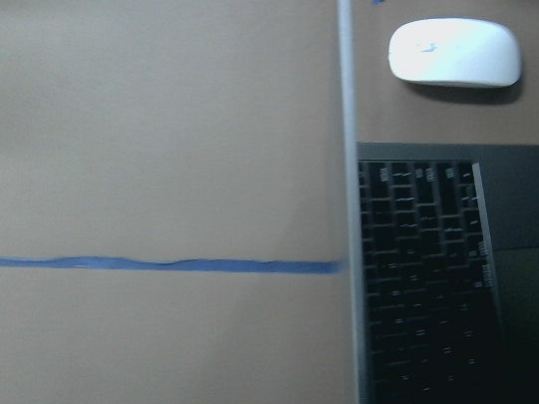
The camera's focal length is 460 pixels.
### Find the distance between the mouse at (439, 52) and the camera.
About 38.3 cm.

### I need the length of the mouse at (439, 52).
About 11.4 cm.

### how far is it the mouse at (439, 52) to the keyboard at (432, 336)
About 22.7 cm.

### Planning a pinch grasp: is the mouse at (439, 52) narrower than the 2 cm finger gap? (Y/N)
N.

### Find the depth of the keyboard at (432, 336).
About 34.4 cm.

